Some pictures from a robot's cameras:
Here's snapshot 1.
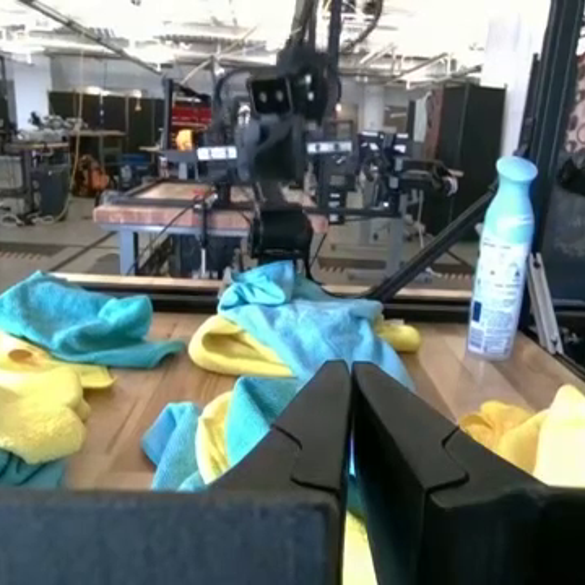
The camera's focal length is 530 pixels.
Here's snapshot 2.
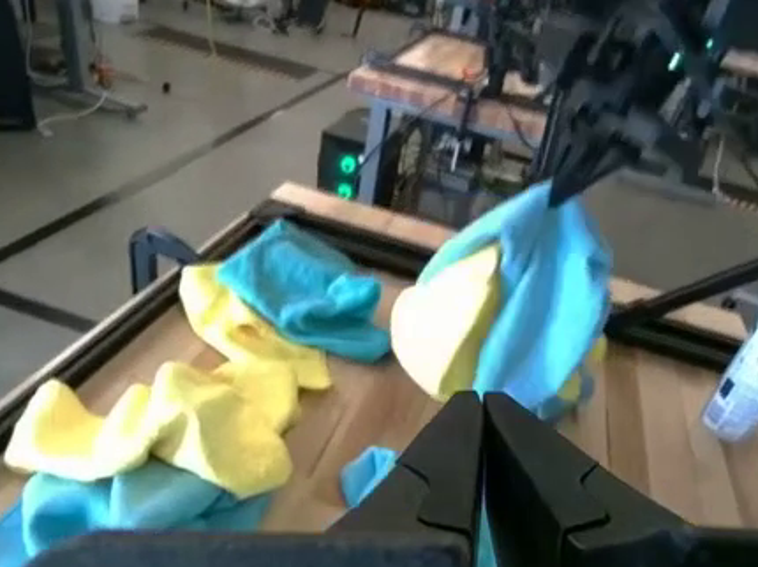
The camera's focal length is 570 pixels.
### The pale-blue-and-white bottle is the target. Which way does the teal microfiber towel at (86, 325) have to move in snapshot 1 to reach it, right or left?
right

